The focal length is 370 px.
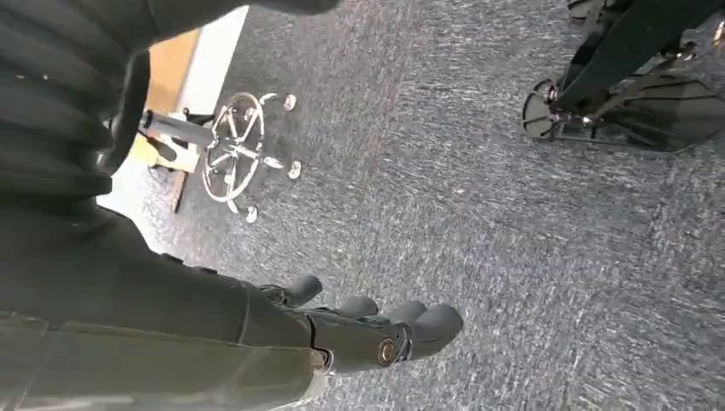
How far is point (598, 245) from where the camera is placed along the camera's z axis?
51.2 cm

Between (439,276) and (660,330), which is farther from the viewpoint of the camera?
(439,276)

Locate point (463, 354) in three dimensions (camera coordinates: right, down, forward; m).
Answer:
(0.167, 0.241, 0.609)

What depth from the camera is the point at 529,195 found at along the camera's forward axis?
585mm

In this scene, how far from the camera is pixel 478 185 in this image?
2.112ft

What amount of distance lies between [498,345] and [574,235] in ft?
0.67

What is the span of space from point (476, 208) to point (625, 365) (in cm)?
29.7

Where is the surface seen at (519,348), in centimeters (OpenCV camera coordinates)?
(23.7, 21.1, 55.5)

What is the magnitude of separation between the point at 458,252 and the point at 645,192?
0.917ft

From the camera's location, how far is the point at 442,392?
0.62m

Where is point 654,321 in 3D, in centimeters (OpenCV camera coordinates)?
(36.6, 14.2, 45.9)

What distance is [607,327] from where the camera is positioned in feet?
1.60

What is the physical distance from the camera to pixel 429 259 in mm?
680

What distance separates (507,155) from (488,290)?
0.23 m

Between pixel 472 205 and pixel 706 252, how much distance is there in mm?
307

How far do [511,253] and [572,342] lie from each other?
14.7cm

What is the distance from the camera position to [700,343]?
429 millimetres

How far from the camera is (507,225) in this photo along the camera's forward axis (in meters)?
0.60

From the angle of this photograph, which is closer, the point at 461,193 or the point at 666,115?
the point at 666,115

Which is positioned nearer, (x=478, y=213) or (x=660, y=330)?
(x=660, y=330)

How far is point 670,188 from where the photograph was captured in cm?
47.1
